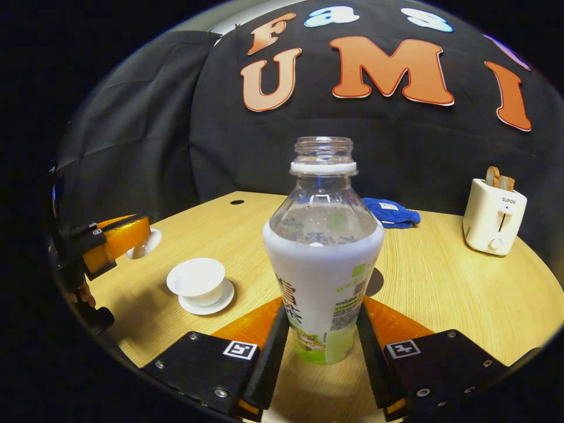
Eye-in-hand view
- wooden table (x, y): (x=460, y=288)
